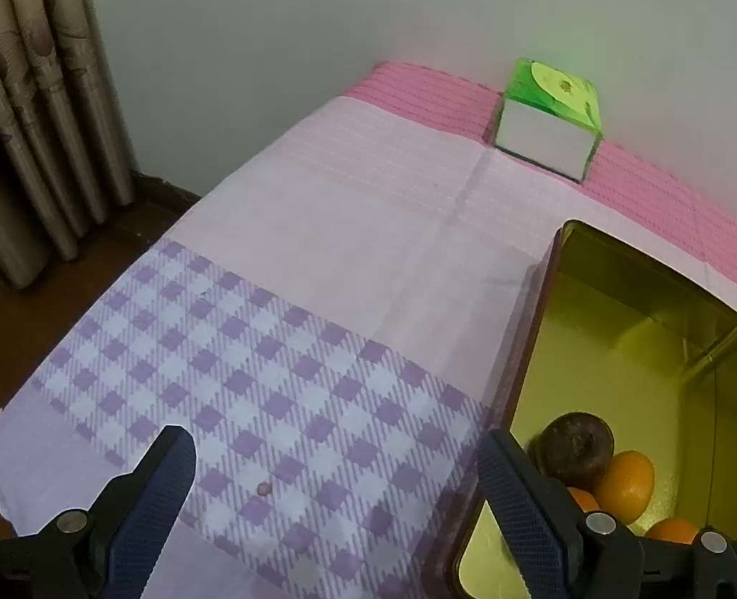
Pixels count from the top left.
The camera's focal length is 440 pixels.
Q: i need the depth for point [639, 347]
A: 26 centimeters
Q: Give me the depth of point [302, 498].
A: 19 centimeters
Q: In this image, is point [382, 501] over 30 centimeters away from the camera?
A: Nope
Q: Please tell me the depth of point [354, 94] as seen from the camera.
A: 43 centimeters
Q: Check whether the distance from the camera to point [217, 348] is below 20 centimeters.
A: Nope
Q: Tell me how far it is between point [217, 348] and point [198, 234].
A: 9 centimeters
